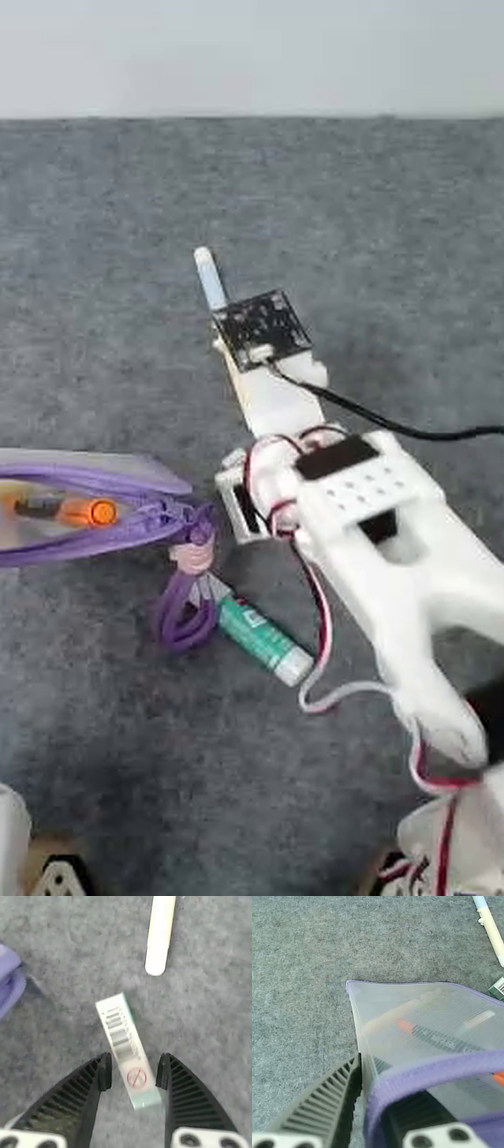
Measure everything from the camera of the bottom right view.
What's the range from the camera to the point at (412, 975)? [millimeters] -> Somewhere near 292 millimeters.
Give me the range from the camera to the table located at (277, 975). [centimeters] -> The camera is 30 centimeters from the table located at (277, 975).
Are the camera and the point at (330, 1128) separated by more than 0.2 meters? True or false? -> False.
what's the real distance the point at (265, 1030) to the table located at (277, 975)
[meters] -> ~0.07 meters
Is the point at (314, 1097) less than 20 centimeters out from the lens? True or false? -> True.
